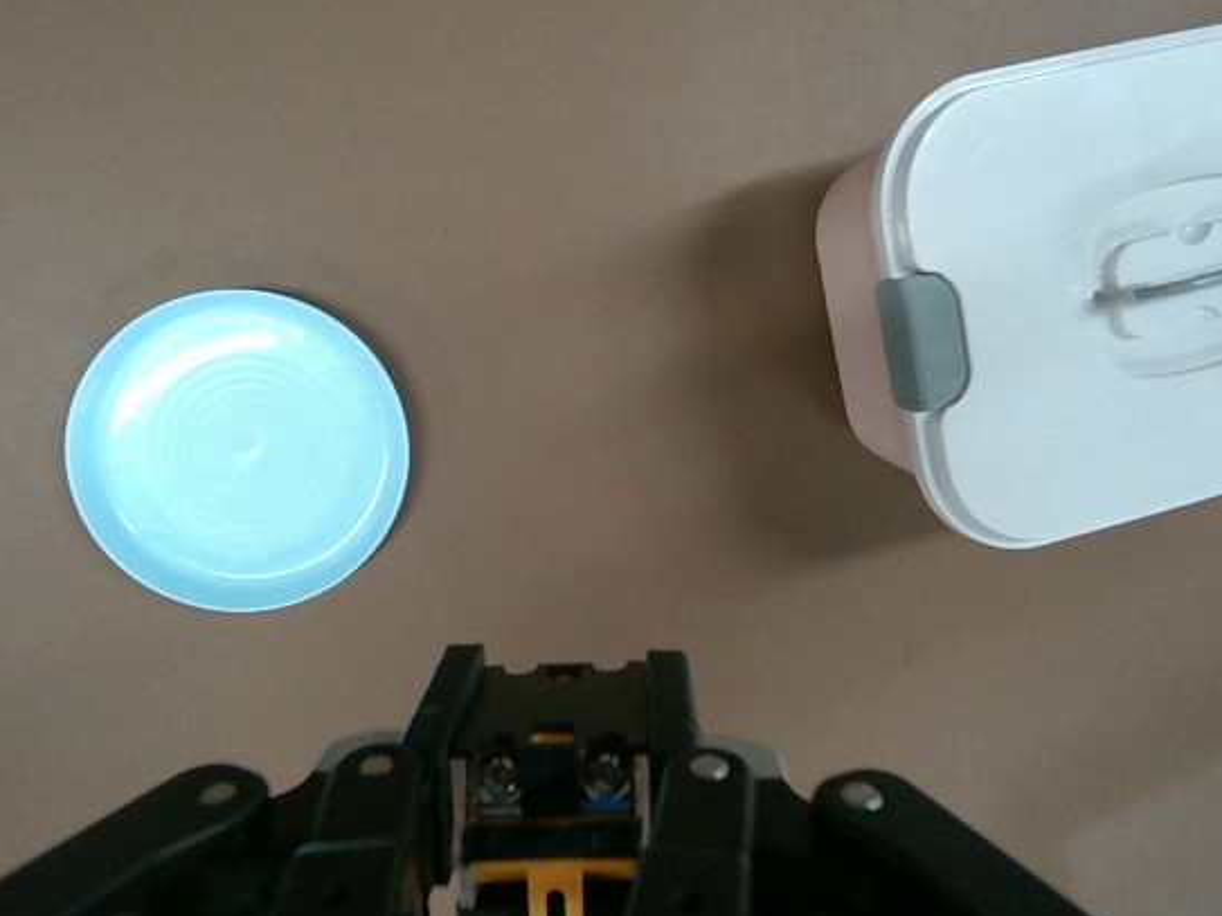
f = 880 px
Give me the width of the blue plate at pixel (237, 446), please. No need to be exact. around 19 cm
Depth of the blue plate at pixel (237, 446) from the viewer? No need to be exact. around 50 cm
